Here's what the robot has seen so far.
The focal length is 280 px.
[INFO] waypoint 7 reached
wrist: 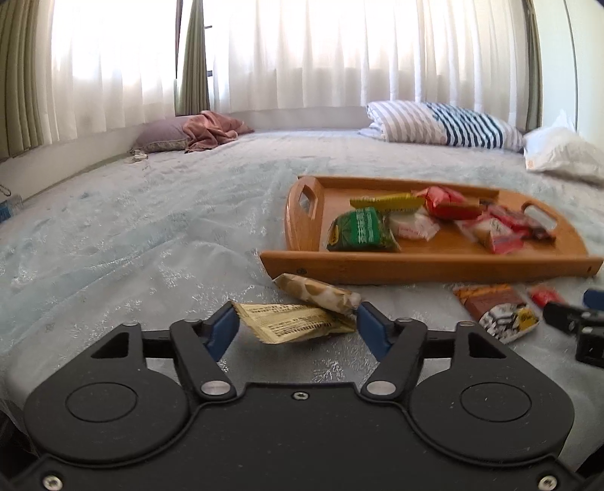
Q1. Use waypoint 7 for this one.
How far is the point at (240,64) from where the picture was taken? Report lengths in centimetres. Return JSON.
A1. {"result_cm": 153.3}

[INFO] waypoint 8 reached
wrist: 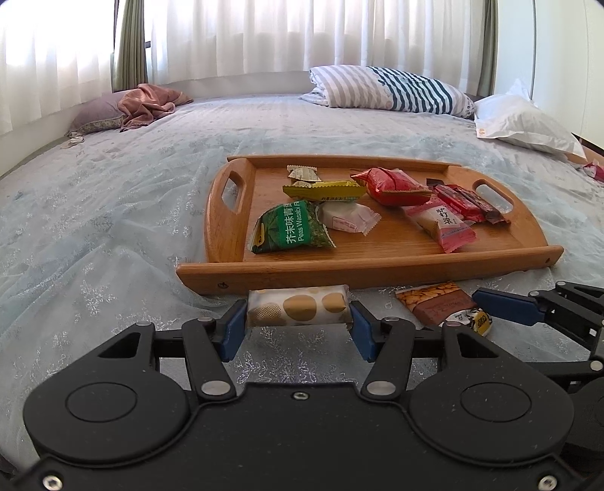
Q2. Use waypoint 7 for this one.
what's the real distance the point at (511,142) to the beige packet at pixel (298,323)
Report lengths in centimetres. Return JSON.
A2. {"result_cm": 161.5}

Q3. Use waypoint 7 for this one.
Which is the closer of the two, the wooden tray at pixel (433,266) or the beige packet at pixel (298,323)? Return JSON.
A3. {"result": "beige packet"}

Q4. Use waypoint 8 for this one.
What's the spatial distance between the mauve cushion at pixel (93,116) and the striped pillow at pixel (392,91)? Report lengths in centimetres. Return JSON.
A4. {"result_cm": 137.3}

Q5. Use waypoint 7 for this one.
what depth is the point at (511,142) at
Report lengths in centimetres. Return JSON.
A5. {"result_cm": 114.9}

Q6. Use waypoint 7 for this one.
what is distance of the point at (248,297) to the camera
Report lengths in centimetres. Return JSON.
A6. {"result_cm": 19.7}

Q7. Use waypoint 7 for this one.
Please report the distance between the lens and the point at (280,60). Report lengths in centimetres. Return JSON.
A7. {"result_cm": 150.8}

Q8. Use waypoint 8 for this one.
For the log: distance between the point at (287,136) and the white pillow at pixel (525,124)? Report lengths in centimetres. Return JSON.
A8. {"result_cm": 93.7}

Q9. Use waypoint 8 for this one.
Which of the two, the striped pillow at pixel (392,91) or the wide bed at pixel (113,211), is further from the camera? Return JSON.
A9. {"result": "striped pillow"}

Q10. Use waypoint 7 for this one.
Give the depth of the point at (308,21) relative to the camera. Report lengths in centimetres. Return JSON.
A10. {"result_cm": 137.1}

